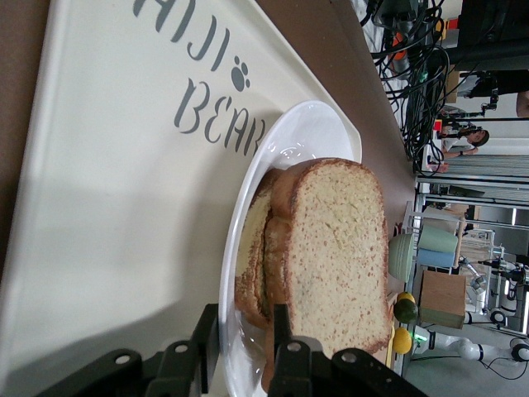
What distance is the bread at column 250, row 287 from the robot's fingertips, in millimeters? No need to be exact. ~19 mm
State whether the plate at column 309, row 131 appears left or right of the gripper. Right
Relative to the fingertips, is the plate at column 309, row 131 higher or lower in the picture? Higher
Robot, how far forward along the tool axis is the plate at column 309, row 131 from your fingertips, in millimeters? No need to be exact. ~75 mm
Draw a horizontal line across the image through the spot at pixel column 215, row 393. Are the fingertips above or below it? Above
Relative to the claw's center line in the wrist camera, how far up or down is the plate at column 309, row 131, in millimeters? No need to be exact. Up: 106 mm
